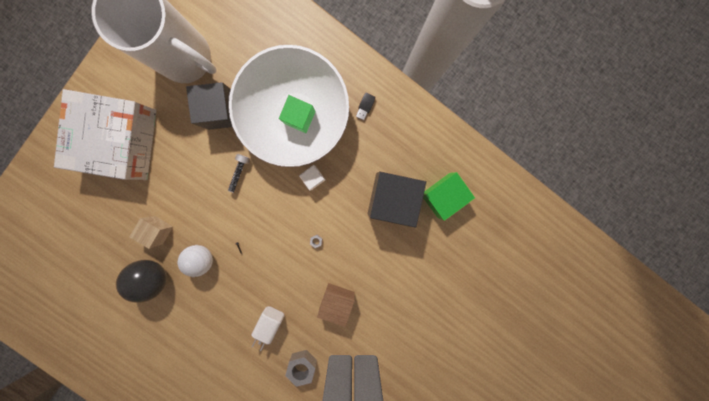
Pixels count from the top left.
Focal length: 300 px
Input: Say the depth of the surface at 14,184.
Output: 427 mm
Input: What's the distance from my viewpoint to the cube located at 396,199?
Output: 374 mm
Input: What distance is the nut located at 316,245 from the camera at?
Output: 430 mm
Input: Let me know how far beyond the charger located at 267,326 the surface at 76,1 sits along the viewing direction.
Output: 874 mm
